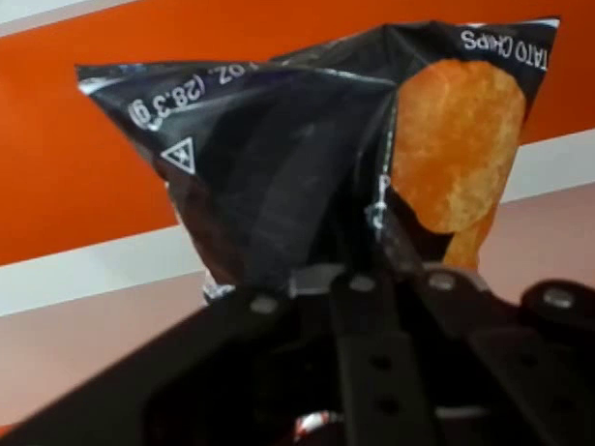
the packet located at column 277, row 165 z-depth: 150 mm.
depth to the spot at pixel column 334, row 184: 150 mm.
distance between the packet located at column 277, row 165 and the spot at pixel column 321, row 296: 35 mm.
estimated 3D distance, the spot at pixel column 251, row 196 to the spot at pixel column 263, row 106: 19 mm.
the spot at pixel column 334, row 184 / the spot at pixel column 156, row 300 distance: 209 mm.
